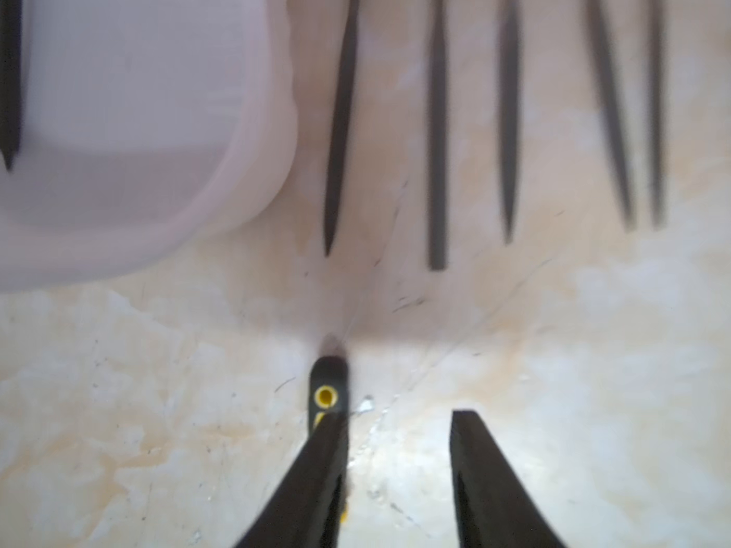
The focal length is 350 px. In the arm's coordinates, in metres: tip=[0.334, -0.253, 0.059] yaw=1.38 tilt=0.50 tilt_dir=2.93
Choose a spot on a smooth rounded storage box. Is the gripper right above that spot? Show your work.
Smooth rounded storage box: at (160, 122)
Where the gripper would land: (396, 363)
Error right in the image ≈ -0.099 m
Error up in the image ≈ 0.096 m
Image right, in the arm's axes = (cos(yaw), sin(yaw)) = (cos(1.38), sin(1.38)) = (0.190, 0.982)
Image up, in the arm's axes = (-sin(yaw), cos(yaw)) = (-0.982, 0.190)
Move = error right · image right + error up · image up = -0.099 · (0.190, 0.982) + 0.096 · (-0.982, 0.190) = (-0.113, -0.079) m
Target = tip + move = (0.334, -0.253) + (-0.113, -0.079) = (0.221, -0.332) m
Distance to move = √((-0.113)² + (-0.079)²) = 0.138 m
Lined up (within 0.02 m)? 0.138 ≥ 0.02, so no
